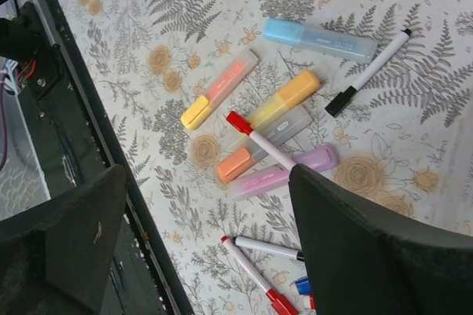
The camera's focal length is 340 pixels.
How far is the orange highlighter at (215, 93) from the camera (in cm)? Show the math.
Physical size ≈ 11.6 cm
Edges: (185, 126), (253, 53)
Size in the image = √((253 - 185)² + (126 - 53)²) = 100 px
Depth = focal length · physical size / size in the image = 340 · 11.6 / 100 = 39.4 cm
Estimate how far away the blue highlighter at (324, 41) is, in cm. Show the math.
Physical size ≈ 11.8 cm
Edges: (263, 28), (375, 52)
Size in the image = √((375 - 263)² + (52 - 28)²) = 115 px
Depth = focal length · physical size / size in the image = 340 · 11.8 / 115 = 34.9 cm
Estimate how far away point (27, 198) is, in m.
0.56
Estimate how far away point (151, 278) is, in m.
0.42
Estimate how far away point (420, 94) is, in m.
0.31
